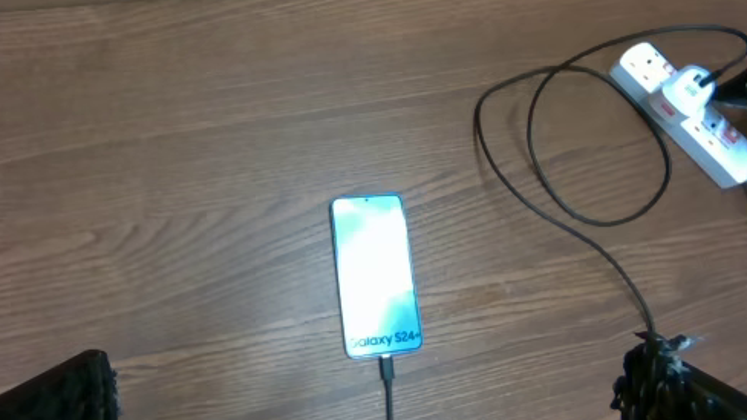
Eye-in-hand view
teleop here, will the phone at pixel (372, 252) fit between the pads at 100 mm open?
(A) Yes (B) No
(A)
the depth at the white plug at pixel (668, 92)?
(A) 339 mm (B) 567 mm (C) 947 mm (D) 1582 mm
(B)
